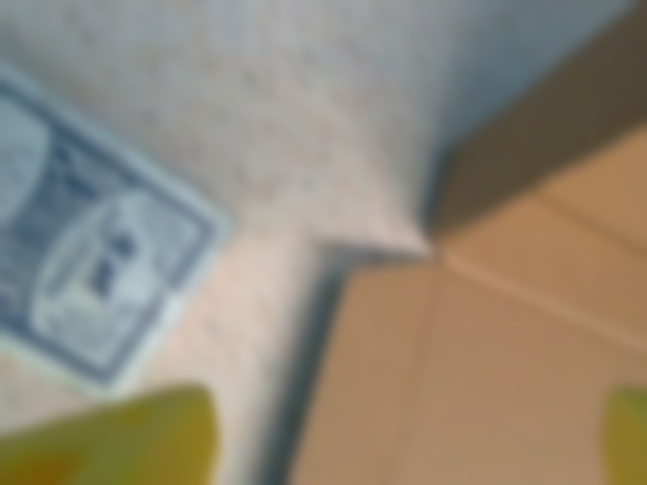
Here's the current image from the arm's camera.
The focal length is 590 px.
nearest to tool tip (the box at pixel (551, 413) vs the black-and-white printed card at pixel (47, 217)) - the black-and-white printed card
